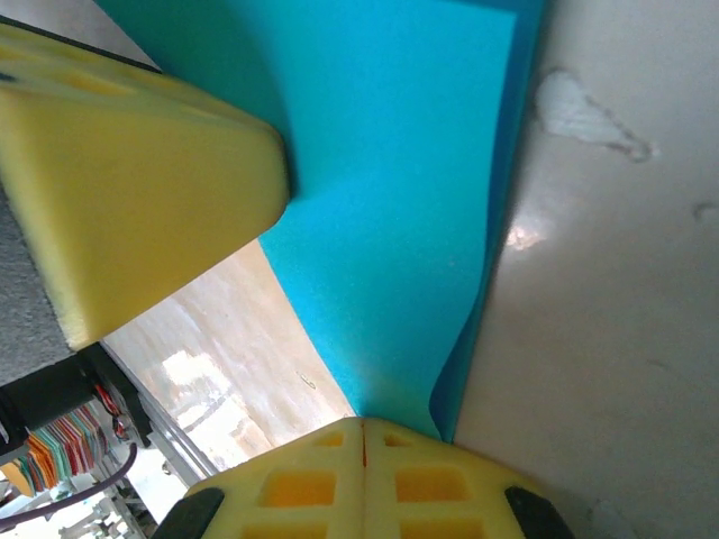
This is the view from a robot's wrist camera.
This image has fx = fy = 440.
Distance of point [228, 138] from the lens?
2.5 in

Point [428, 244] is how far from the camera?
2.4 in

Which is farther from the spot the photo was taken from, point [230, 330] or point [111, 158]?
Point [230, 330]

